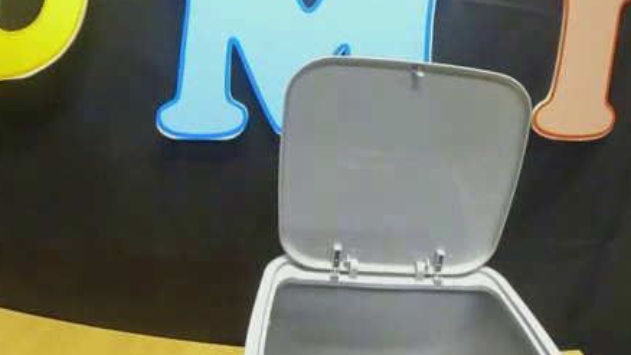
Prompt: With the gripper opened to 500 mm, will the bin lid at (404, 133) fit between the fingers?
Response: Yes.

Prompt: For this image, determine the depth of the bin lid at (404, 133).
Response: 33.3 cm.

